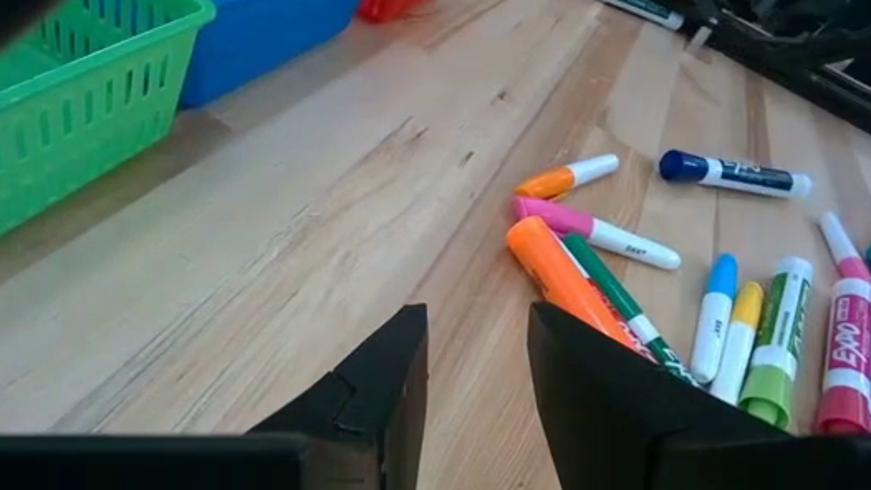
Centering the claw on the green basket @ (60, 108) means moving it 10.9 centimeters to the left and 3.9 centimeters up.
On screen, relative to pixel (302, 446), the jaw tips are higher.
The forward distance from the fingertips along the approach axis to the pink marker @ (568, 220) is 13.7 centimeters.
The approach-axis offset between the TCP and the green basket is 4.7 centimeters.
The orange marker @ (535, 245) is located 11.7 centimeters from the end effector's fingertips.
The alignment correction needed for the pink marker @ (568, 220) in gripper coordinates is 5.1 centimeters to the right and 2.2 centimeters down.
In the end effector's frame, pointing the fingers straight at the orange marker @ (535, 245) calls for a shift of 3.1 centimeters to the right and 2.3 centimeters down.
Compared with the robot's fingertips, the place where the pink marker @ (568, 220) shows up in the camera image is higher.
